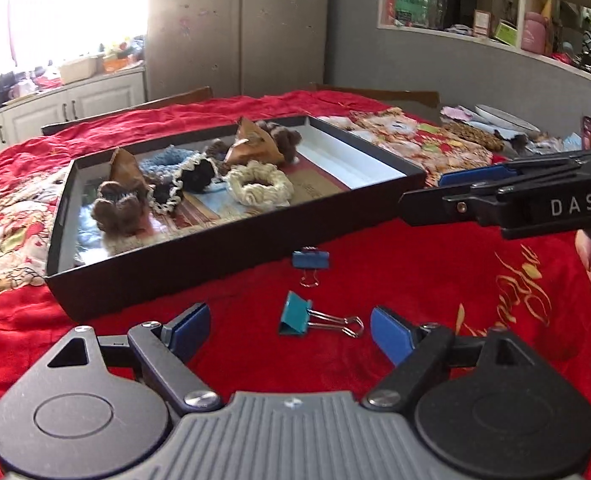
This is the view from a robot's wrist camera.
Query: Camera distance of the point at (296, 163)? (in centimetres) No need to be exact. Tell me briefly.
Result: The distance between the lens and the point at (296, 163) is 36 cm.
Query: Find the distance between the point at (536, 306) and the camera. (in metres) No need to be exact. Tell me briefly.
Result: Looking through the camera, the point at (536, 306) is about 0.19 m away.
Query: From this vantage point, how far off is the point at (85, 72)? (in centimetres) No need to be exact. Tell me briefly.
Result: Relative to the camera, the point at (85, 72) sits at a depth of 131 cm.
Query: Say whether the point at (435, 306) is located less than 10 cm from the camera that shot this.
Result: Nope.
